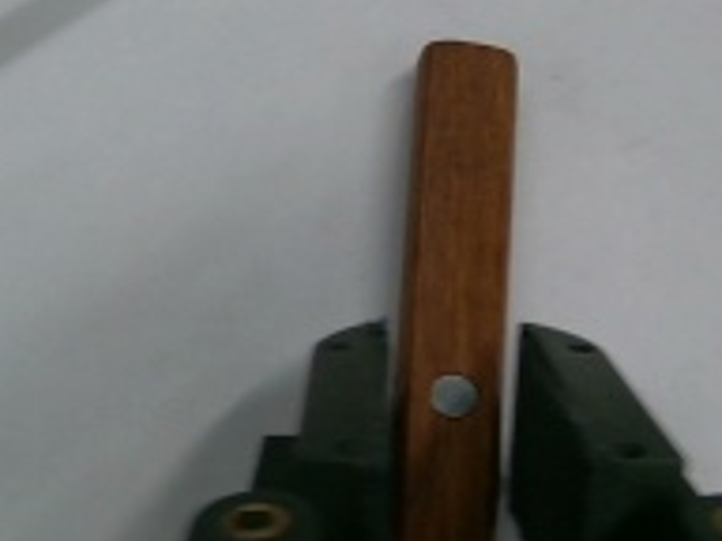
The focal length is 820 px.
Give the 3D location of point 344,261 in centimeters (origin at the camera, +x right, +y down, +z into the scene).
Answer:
(-0.2, -0.1, 12.3)

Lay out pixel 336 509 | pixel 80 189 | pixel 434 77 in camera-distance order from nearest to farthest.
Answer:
pixel 336 509, pixel 434 77, pixel 80 189

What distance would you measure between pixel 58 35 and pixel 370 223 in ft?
0.210

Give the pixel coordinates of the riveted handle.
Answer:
(453, 268)

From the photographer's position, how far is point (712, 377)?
11.6 cm

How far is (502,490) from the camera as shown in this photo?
0.092 meters

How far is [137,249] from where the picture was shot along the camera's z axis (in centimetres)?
12.3

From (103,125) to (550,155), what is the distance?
0.072 metres

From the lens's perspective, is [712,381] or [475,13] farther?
[475,13]

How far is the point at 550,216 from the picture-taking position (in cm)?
12.8

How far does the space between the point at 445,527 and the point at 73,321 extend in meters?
0.063

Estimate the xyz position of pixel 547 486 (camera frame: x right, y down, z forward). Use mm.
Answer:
(19, 22, 79)

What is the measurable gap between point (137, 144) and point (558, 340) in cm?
7.6

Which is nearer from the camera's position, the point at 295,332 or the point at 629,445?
the point at 629,445

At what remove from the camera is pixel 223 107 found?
13.6 cm

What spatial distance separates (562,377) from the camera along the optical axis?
0.083 metres

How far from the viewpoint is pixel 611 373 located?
0.084 meters

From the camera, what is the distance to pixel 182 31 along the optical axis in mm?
144
